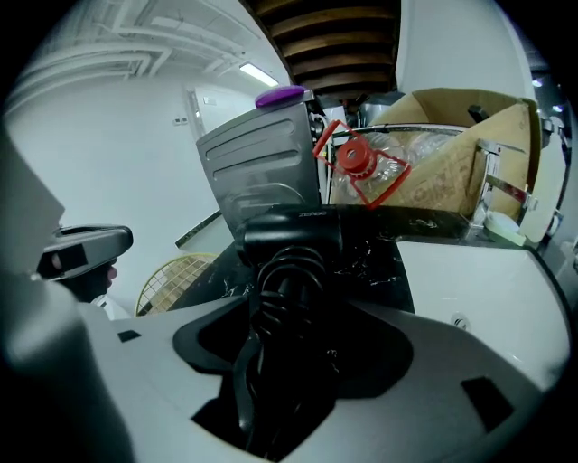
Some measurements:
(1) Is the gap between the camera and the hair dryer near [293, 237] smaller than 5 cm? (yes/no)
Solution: No
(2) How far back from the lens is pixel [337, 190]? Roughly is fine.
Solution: 38 cm
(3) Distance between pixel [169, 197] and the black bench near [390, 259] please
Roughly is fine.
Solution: 204 cm
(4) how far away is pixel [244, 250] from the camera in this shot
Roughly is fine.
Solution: 14 cm
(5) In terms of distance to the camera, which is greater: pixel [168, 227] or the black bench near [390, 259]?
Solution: Pixel [168, 227]
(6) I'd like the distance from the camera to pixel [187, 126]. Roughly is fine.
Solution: 134 cm
